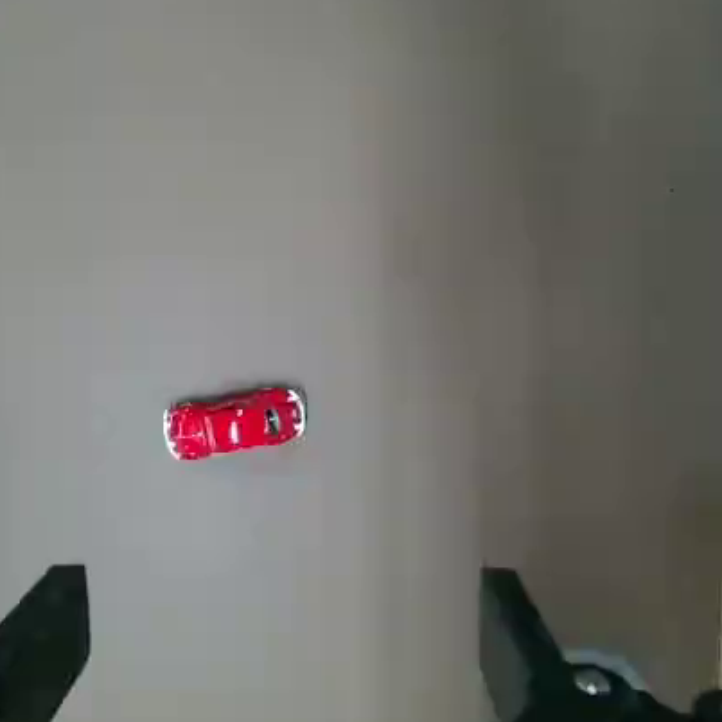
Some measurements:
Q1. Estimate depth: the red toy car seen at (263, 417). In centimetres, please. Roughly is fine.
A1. Roughly 56 centimetres.

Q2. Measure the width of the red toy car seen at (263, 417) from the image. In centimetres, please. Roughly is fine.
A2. 4 centimetres

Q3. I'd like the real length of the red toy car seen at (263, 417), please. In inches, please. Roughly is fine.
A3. I'd put the red toy car seen at (263, 417) at 5 inches.

